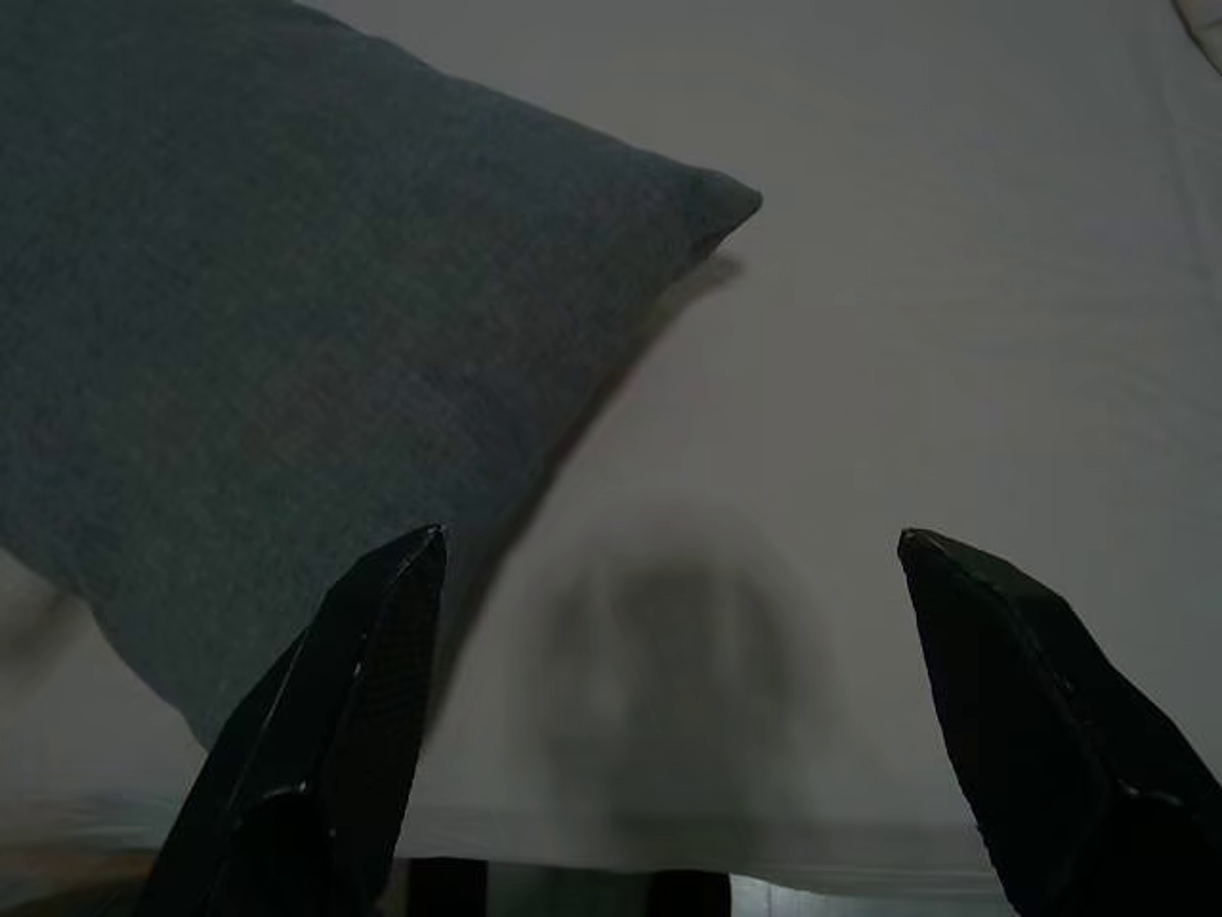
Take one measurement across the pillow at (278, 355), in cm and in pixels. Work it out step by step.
Real span ~ 22.8 cm
Edges: (147, 681), (401, 50)
Span in pixels = sqrt((401 - 147)**2 + (681 - 50)**2) = 680 px
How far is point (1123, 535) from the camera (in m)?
0.300
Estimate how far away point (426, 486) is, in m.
0.231
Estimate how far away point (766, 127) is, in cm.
41.1
